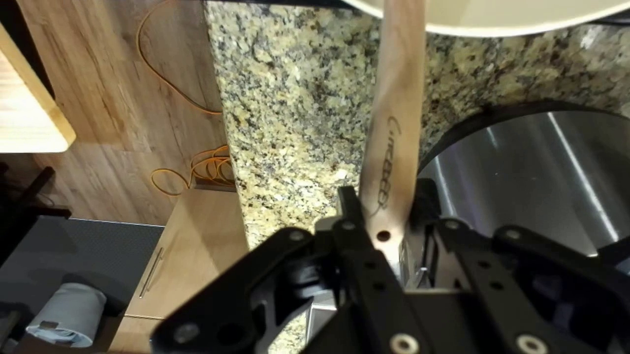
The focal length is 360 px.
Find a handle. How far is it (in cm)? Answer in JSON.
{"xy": [392, 146], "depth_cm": 14.5}
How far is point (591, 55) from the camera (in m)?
0.304
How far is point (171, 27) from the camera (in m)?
1.238
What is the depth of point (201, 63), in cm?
132.7
